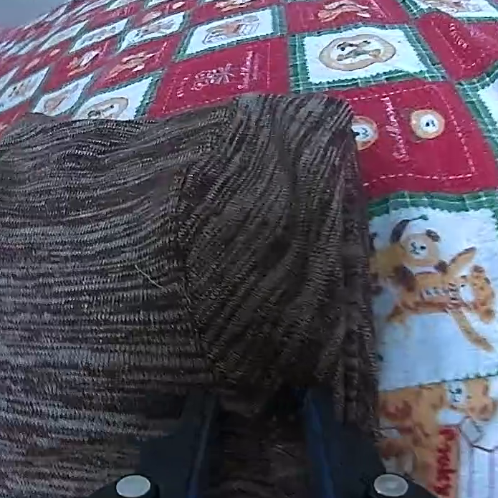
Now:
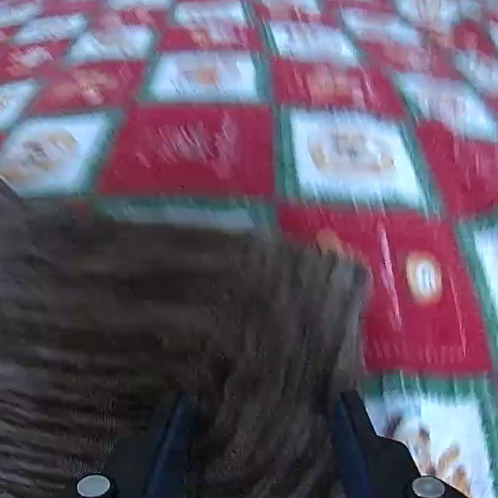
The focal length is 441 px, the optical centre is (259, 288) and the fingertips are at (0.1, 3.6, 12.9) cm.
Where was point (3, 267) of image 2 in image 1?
[54, 167]
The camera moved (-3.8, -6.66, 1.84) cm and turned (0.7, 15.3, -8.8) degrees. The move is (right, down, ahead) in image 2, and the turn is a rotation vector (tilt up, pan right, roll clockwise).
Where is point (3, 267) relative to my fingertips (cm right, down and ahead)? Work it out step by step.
Match in image 1: (54, 167)
Lens distortion: too large to triangulate
Depth ≈ 15.3 cm
Right of the camera ≈ -10.1 cm
Down from the camera ≈ -0.8 cm
Offset = (right, down, depth) − fingertips = (-10.1, -0.8, 15.3) − (0.1, 3.6, 12.9) = (-10.2, -4.4, 2.4) cm
Would the fingertips close on that exact spot? no
